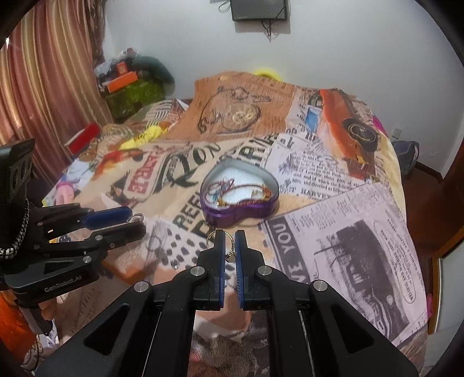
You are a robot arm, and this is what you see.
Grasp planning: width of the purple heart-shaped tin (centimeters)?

Around 10.0 cm, I'd say.

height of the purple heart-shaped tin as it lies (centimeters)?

I'd say 3.5 cm.

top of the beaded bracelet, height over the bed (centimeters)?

It reaches 3.4 cm.

